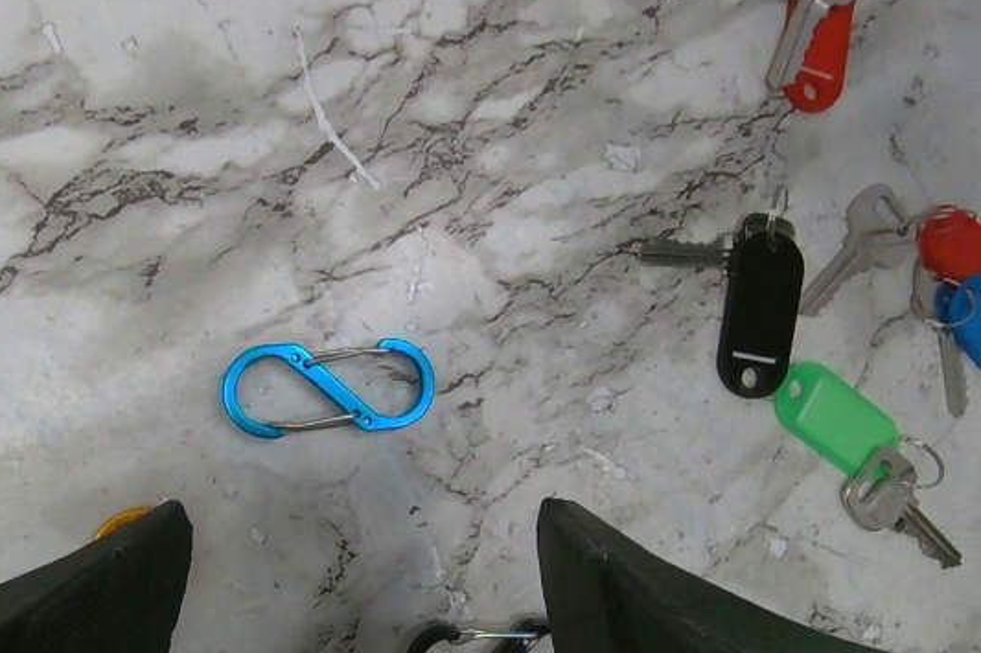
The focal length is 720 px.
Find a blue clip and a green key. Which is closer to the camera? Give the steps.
Blue clip: pixel (308, 363), depth: about 17.2 cm
Green key: pixel (823, 409), depth: about 21.5 cm
Comparison: 17.2 < 21.5
Closer: blue clip
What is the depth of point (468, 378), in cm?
18.9
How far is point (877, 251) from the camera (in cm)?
22.3
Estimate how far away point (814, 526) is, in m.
0.218
